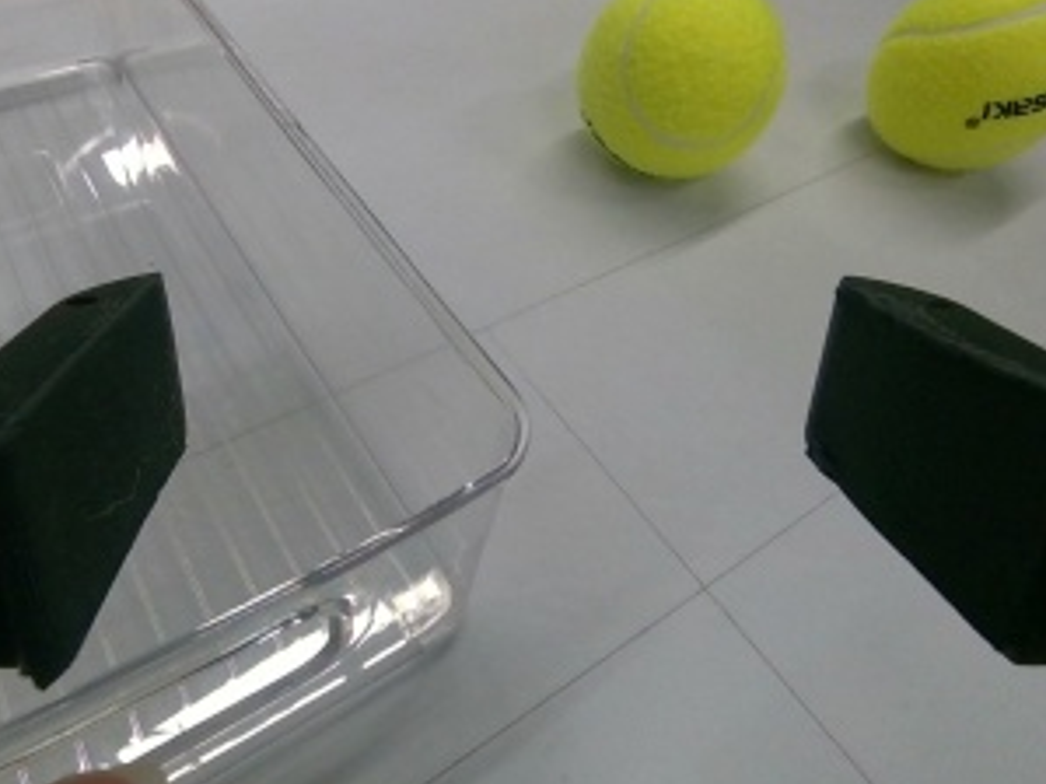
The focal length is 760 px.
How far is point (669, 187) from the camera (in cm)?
26.7
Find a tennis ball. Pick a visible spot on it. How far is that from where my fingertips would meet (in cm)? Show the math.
Where the fingertips would meet: at (481, 348), depth ≈ 10.8 cm
Tennis ball: at (680, 54), depth ≈ 22.3 cm
Ahead = object depth − fingertip depth = 22.3 − 10.8 = 11.5 cm
Right of the fingertips ≈ 6.4 cm
Down from the fingertips ≈ -9.2 cm
Straight-line distance = √(ahead² + right² + down²) = √(11.5² + 6.4² + (-9.2)²) = 16.1 cm
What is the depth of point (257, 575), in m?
0.168
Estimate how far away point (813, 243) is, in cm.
25.5
